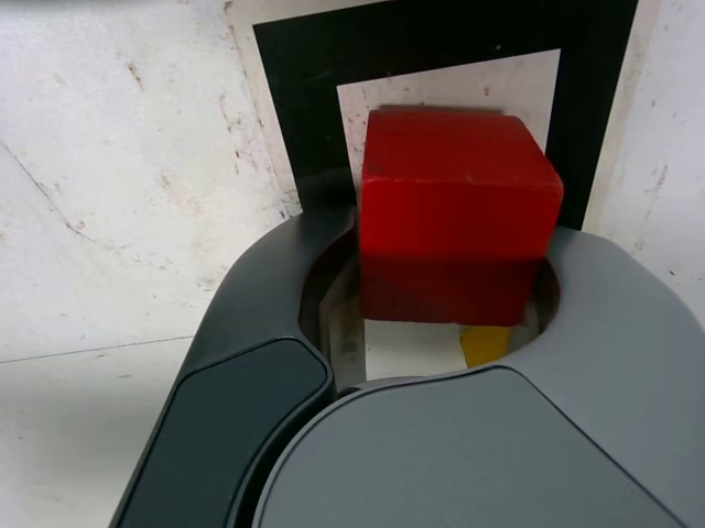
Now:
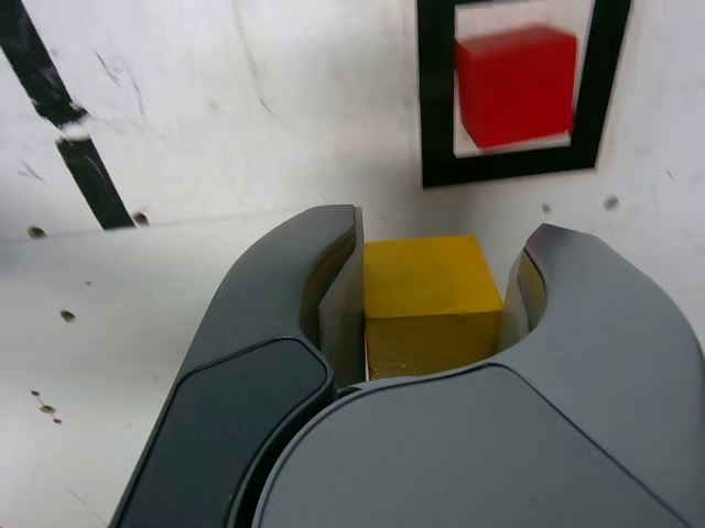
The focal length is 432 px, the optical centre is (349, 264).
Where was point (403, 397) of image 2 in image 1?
on the gripper
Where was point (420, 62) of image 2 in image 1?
[294, 164]
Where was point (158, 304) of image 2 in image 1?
[17, 436]
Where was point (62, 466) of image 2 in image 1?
out of view
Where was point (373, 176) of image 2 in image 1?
hidden
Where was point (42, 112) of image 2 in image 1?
out of view
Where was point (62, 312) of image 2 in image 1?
out of view
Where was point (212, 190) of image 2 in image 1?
[39, 326]
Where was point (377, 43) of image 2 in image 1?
[221, 143]
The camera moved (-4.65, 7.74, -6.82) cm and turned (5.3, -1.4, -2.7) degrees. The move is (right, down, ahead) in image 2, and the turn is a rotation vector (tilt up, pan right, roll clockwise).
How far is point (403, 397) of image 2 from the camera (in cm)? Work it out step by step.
Same point in image 1: it moves with the camera, so can't triangulate
Depth by eye ≈ 6.2 cm
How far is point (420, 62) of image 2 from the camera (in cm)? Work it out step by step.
Same point in image 1: (294, 164)
Lens distortion: small
With the camera's turn undone = (294, 164) rotated by (-5.3, 1.4, 2.7) degrees = (309, 203)
Parallax in y = 203 - 62 = 141 px
Pixels from centre = 203 - 264 = -61 px
Depth = (focal length · move down - pixels from centre · move ahead) / parallax = (432 · 7.74 - (-61) · (-6.82)) / 141 = (3343.68 - 416.02) / 141 = 2927.66 / 141 = 20.8 cm
